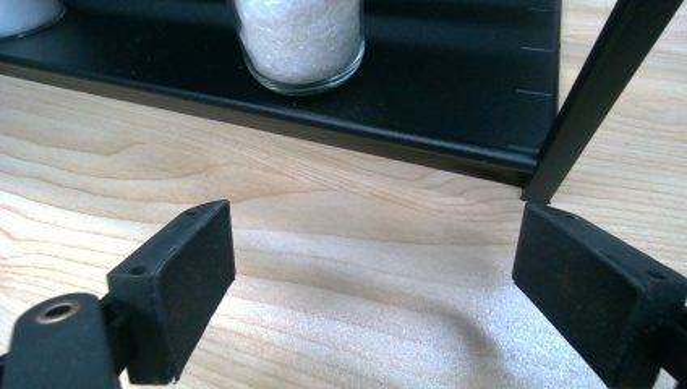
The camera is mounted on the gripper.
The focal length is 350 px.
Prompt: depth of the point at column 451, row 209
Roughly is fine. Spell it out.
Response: Six inches.

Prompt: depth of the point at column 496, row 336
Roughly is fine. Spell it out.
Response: Five inches.

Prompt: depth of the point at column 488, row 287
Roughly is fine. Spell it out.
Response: Five inches.

